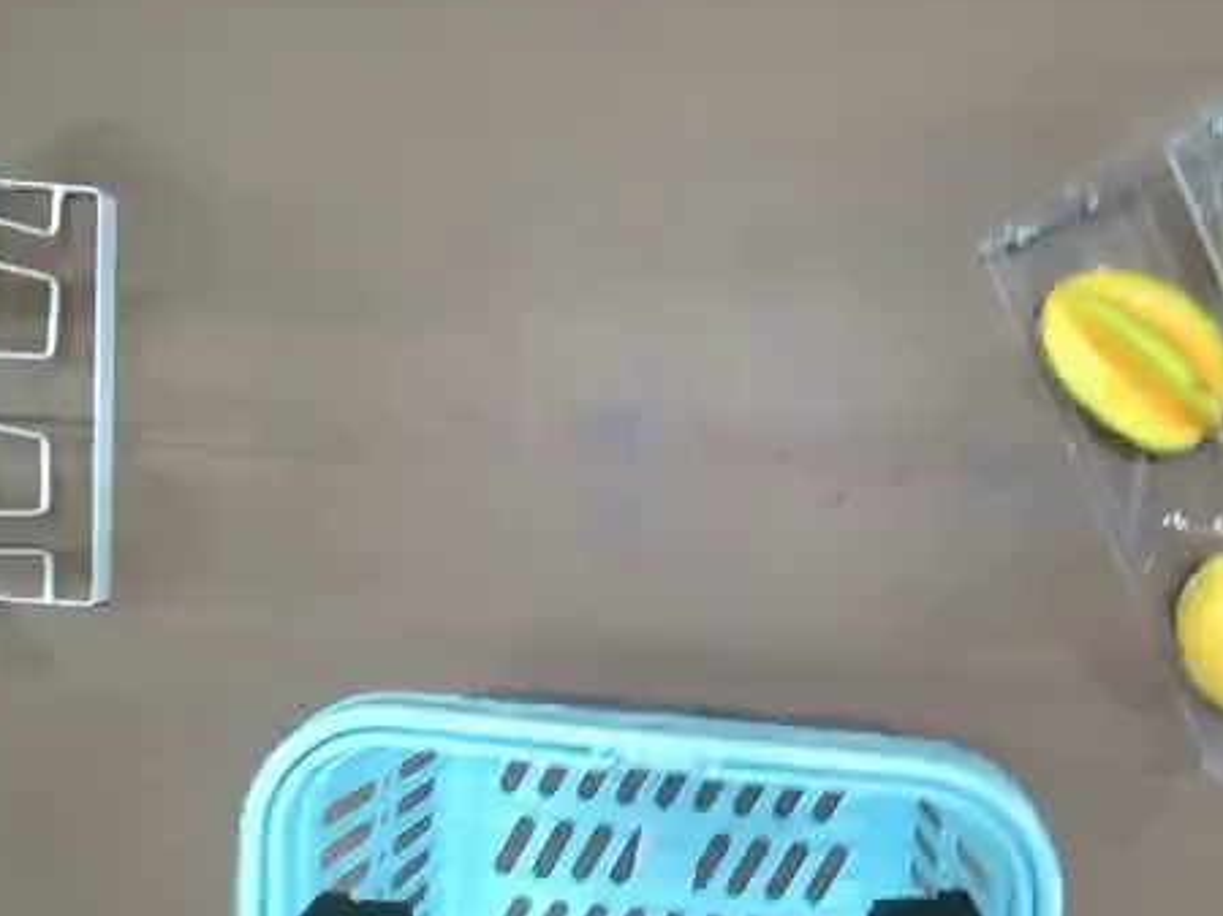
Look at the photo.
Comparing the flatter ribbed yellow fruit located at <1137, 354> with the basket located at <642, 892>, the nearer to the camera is the flatter ribbed yellow fruit.
